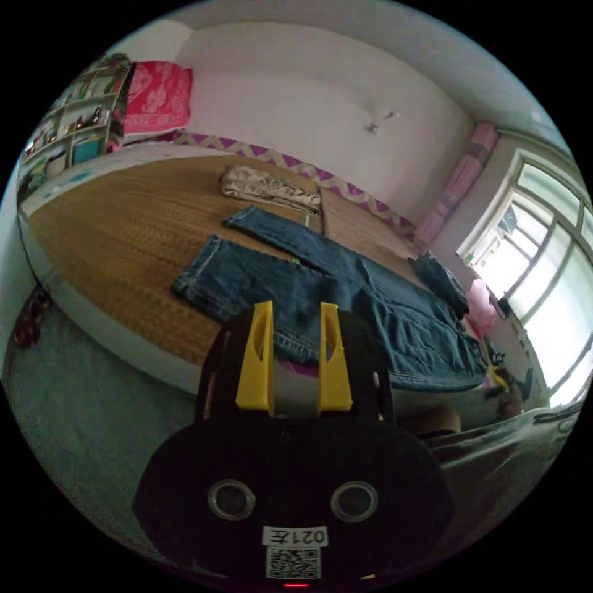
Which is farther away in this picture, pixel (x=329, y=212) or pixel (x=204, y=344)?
pixel (x=329, y=212)
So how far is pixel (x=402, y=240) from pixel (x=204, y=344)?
207.4 cm
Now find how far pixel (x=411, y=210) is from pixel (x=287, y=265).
269.3 cm
